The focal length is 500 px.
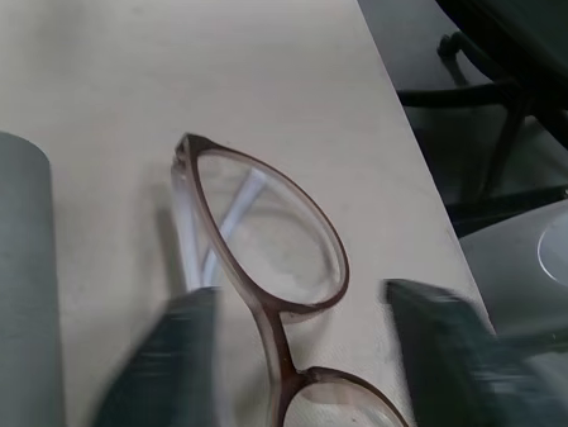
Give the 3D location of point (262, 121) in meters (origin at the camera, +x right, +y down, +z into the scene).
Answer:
(-0.007, -0.031, 0.171)

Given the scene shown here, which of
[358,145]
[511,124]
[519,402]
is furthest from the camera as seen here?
[511,124]

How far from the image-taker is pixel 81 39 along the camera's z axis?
7.04 inches

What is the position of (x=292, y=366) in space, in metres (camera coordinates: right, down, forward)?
(0.002, 0.035, 0.112)

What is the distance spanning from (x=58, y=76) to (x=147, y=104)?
0.104 feet

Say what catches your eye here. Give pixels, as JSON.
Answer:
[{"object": "black chair", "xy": [529, 28]}]

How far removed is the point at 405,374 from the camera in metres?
0.102

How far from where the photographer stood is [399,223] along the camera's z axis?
15.5cm

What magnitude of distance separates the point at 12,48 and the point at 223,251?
0.115m

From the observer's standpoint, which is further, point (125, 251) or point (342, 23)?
point (342, 23)

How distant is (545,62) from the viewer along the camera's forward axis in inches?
27.81

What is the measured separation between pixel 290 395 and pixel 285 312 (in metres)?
0.019

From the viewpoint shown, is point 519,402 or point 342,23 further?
point 342,23

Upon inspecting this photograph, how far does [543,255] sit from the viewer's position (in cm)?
31.7

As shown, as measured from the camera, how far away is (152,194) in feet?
0.480

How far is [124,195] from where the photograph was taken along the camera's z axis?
0.144 m

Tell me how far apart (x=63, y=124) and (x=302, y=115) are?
0.079 m

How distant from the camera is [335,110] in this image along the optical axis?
0.588 ft
